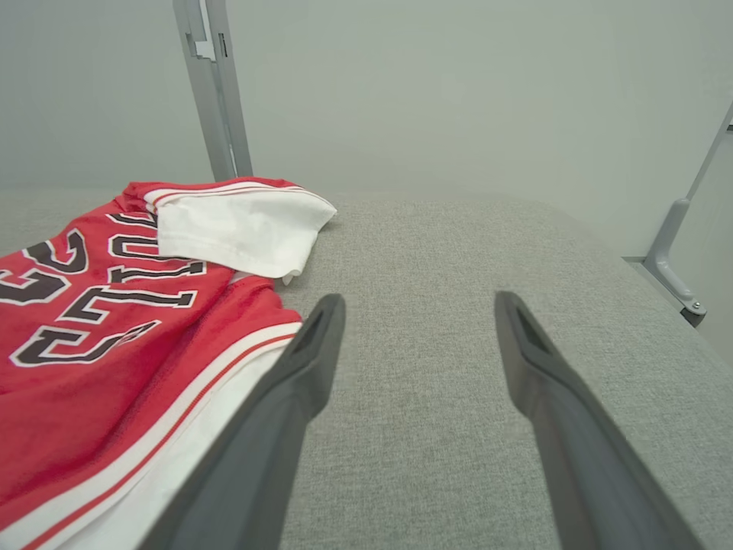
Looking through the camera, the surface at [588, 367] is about 23.6 cm away.
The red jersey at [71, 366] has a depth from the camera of 20.3 cm.
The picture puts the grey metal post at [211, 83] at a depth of 63.5 cm.
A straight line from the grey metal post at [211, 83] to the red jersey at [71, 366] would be 57.2 cm long.
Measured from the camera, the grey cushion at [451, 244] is 35.0 cm away.
